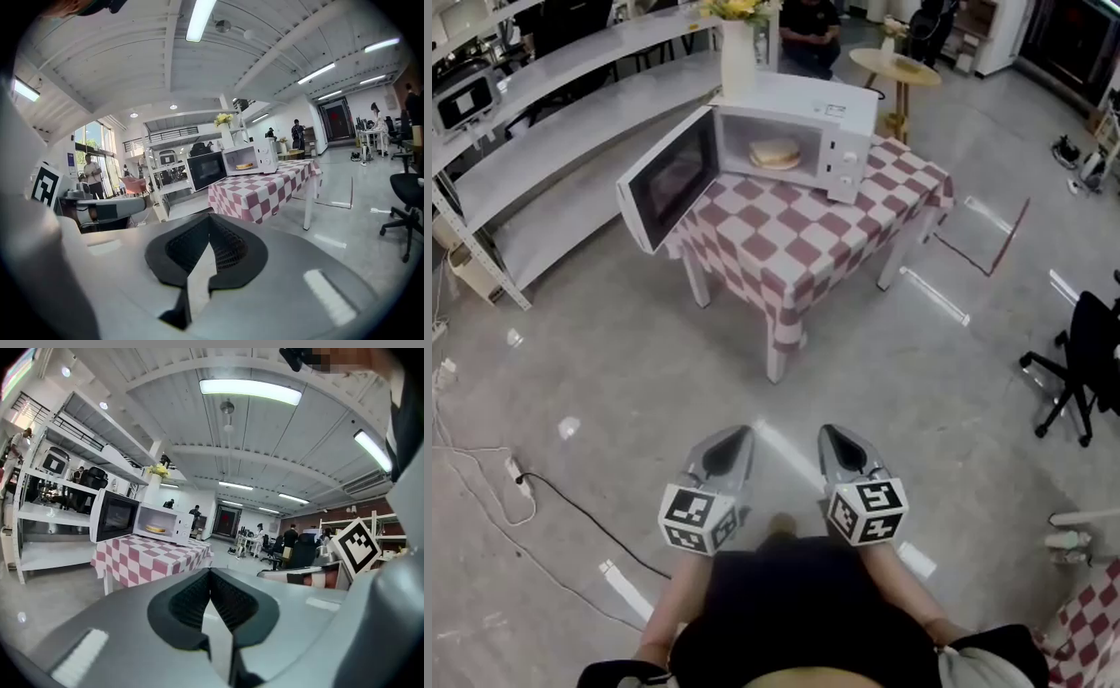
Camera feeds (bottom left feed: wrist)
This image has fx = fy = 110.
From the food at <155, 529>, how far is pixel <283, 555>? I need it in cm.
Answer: 242.0 centimetres
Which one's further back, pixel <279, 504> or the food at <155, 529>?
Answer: pixel <279, 504>
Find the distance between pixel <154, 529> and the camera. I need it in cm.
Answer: 72.4 centimetres
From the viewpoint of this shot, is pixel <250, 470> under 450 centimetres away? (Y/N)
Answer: Y
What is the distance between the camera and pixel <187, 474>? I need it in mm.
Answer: 4006 millimetres
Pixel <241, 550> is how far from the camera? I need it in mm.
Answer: 4108 millimetres
